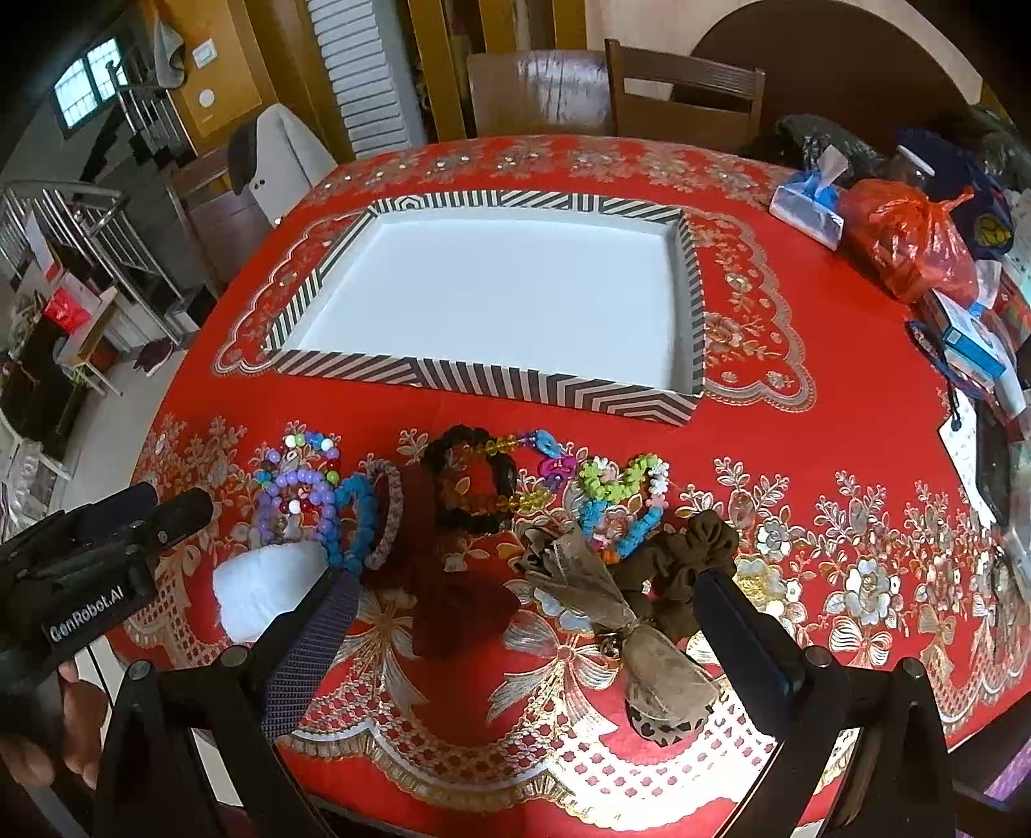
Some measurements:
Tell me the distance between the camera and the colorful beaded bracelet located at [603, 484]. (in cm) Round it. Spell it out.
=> Twenty-two centimetres.
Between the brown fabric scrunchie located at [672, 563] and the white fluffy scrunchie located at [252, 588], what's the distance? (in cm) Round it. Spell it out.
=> Twenty-three centimetres.
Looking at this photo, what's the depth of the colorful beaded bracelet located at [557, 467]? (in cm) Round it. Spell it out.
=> Twenty-four centimetres.
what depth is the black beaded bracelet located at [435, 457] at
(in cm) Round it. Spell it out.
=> Twenty-four centimetres.
